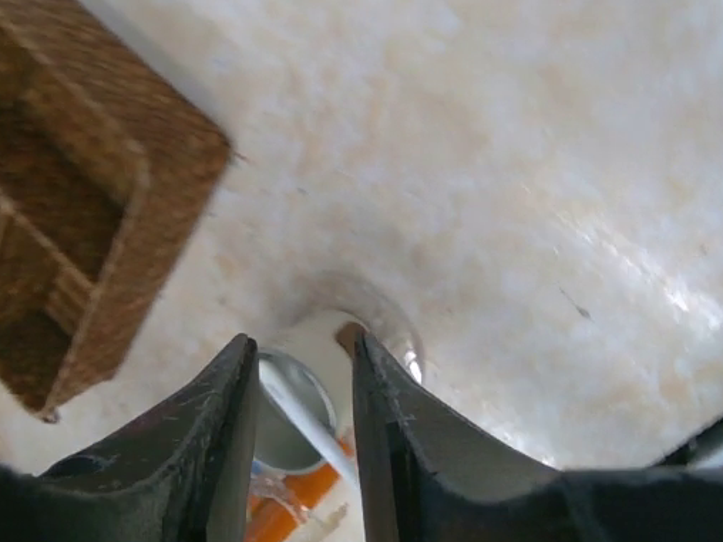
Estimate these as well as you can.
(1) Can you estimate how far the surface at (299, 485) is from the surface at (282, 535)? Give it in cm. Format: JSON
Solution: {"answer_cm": 3.0}
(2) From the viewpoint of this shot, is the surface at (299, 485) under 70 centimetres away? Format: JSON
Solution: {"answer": true}
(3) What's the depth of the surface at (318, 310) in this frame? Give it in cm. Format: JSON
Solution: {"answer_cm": 41.7}
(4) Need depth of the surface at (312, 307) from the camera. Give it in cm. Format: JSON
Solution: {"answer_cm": 41.8}
